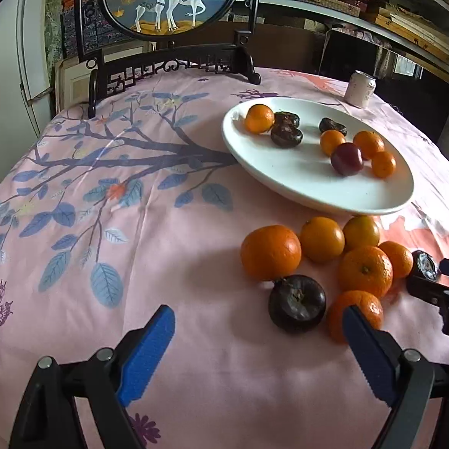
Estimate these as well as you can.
On screen, relative to the orange @ <271, 252>, is the white plate @ <299, 173> up or down?
Up.
Tell me whether the dark round fruit @ <296, 300> has to head closer to the camera or farther from the camera to reach the white plate @ <299, 173>.
Farther.
On screen, relative to the dark round fruit @ <296, 300>, is the white plate @ <299, 173> up or down?
Up.
Is the width of the orange @ <271, 252> small enough for fingers that open to 3 cm?
No.
Tell me: right or left, which way does the white plate @ <299, 173> have to move to be centred across the width of the photo?
Left.
Taking the white plate @ <299, 173> as the reference, is the orange @ <271, 252> closer or farther from the camera's point of view?
Closer.
